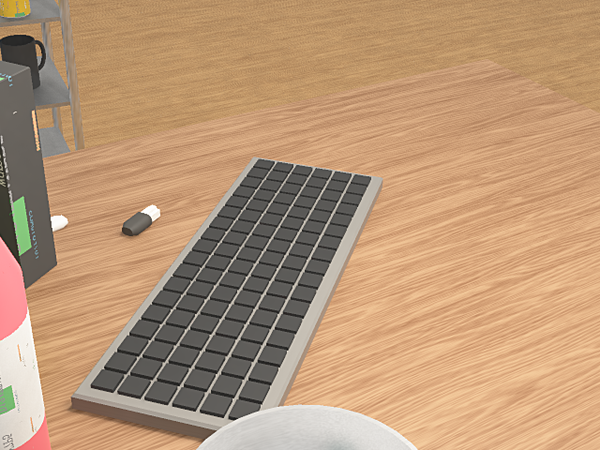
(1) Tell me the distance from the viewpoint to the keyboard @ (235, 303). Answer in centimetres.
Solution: 66.9
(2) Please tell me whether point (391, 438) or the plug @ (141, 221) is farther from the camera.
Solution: plug @ (141, 221)
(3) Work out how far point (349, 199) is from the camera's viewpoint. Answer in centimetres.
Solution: 80.4
